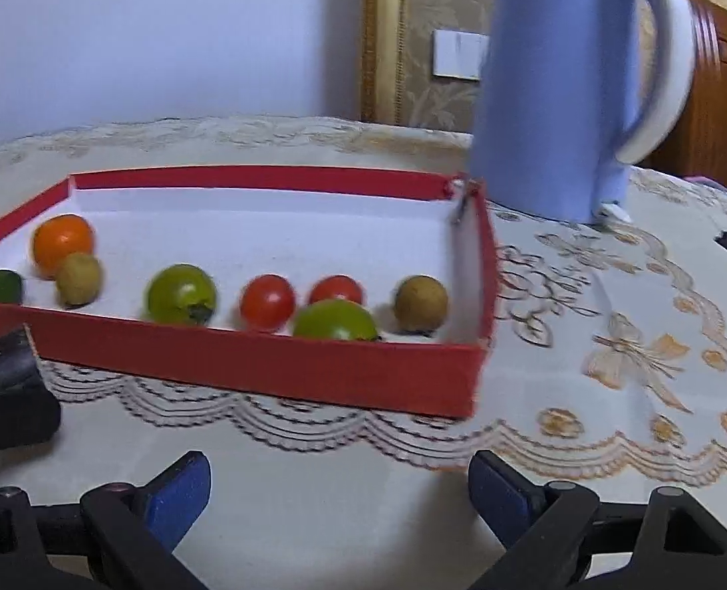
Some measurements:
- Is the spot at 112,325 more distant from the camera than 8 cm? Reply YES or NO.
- YES.
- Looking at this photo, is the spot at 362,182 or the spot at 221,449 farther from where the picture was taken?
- The spot at 362,182.
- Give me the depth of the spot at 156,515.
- 9.0 cm.
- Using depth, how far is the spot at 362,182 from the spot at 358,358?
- 18.9 cm.
